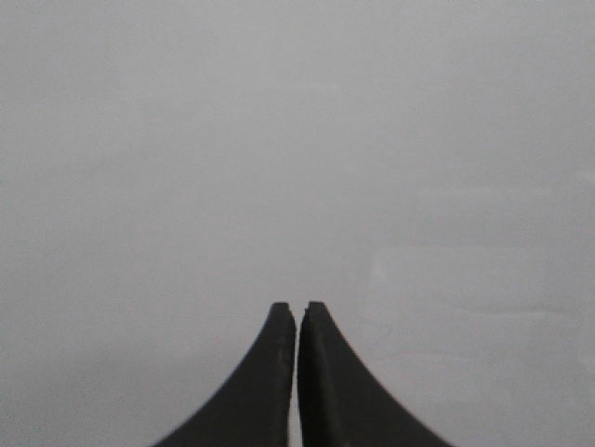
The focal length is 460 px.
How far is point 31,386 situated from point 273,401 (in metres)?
0.221

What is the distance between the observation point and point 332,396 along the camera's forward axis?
0.074 metres

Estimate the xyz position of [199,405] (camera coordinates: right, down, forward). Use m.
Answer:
(-0.053, 0.106, 0.245)

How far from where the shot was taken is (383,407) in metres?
0.071

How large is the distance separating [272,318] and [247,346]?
152 mm

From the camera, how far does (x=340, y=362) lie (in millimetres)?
85

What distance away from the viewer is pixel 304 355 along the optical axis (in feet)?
0.313

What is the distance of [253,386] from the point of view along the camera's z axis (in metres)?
0.076

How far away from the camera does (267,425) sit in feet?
0.213

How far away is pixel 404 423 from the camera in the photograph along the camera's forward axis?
0.221ft

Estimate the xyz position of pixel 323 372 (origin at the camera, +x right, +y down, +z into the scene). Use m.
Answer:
(0.004, 0.029, 0.081)

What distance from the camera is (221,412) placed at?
0.068 metres

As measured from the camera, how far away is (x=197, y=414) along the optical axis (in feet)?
0.221

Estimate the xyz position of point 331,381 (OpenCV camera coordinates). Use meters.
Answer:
(0.006, 0.030, 0.078)
